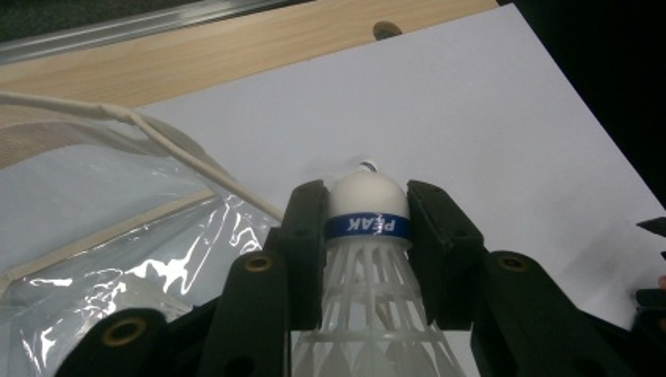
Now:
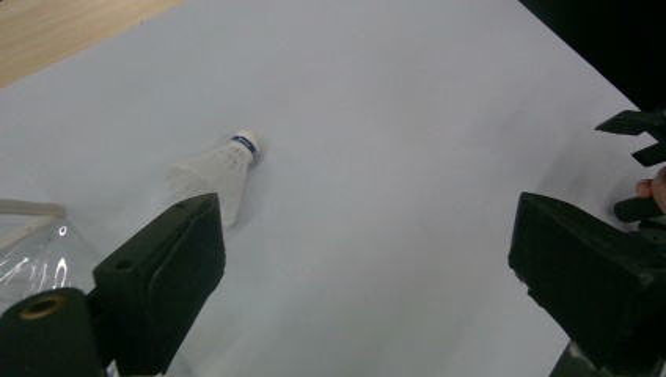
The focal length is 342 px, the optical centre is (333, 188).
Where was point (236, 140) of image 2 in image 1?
[365, 165]
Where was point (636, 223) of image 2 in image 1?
[653, 311]
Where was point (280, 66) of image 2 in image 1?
[398, 116]
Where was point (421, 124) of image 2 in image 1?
[494, 187]
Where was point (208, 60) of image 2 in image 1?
[348, 99]
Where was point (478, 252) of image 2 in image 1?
hidden
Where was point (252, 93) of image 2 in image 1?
[375, 132]
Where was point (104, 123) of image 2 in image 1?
[270, 128]
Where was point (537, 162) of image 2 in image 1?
[578, 240]
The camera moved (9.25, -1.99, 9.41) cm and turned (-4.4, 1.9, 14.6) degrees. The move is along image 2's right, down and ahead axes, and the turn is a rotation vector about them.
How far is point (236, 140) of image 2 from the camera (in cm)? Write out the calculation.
In image 1: (365, 165)
Lens distortion: small
Without the rotation = (365, 165) rotated by (4.4, -1.9, -14.6) degrees = (344, 133)
Disparity in x = 344 - 236 = 108 px
Pixels from centre = 344 - 333 = 11 px
Depth = (focal length * move right - pixels from centre * move ahead) / disparity = (342 * 9.25 - 11 * 9.41) / 108 = (3163.5 - 103.51) / 108 = 3059.99 / 108 = 28.3 cm
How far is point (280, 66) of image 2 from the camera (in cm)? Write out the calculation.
In image 1: (398, 116)
Lens distortion: small
Without the rotation = (398, 116) rotated by (4.4, -1.9, -14.6) degrees = (364, 76)
Disparity in x = 364 - 280 = 84 px
Pixels from centre = 364 - 333 = 31 px
Depth = (focal length * move right - pixels from centre * move ahead) / disparity = (342 * 9.25 - 31 * 9.41) / 84 = (3163.5 - 291.71) / 84 = 2871.79 / 84 = 34.2 cm
